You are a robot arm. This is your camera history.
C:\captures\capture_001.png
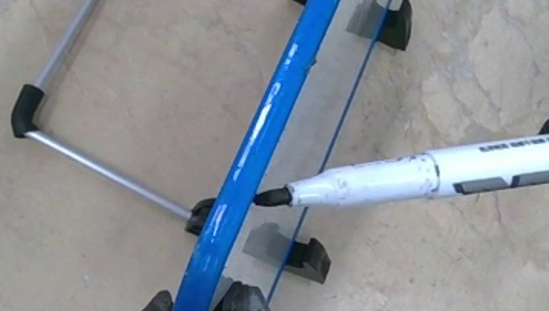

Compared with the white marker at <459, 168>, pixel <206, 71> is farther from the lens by 229 mm.
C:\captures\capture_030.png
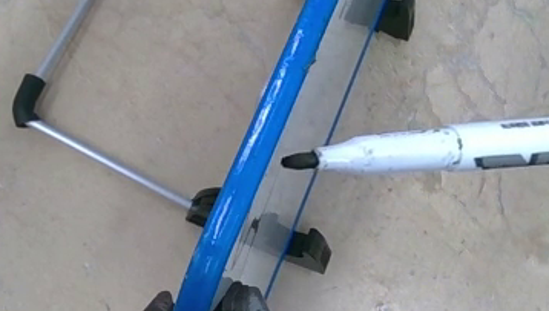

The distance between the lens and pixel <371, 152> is 132 mm.
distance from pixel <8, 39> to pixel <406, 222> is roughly 231 mm
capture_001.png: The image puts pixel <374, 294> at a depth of 348 mm.
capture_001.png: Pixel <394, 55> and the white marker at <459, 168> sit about 276 mm from each other.
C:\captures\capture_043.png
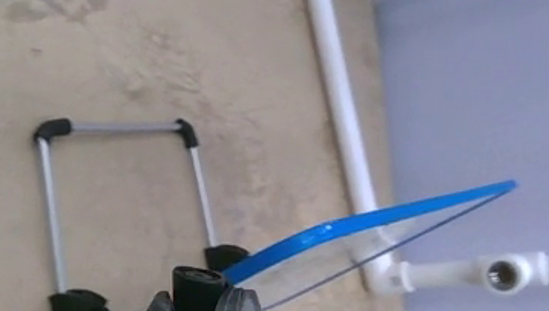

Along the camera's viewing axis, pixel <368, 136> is 824 mm out.
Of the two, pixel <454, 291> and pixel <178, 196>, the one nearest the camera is pixel <178, 196>.
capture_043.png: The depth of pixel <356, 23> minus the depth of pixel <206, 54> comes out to 309 mm.
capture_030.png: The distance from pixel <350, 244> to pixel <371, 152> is 225 mm.
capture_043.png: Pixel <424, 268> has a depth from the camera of 685 mm.
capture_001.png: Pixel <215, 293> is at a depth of 116 mm.
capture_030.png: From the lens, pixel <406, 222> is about 364 mm away.
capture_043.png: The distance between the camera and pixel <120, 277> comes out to 417 mm.
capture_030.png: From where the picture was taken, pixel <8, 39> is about 332 mm away.
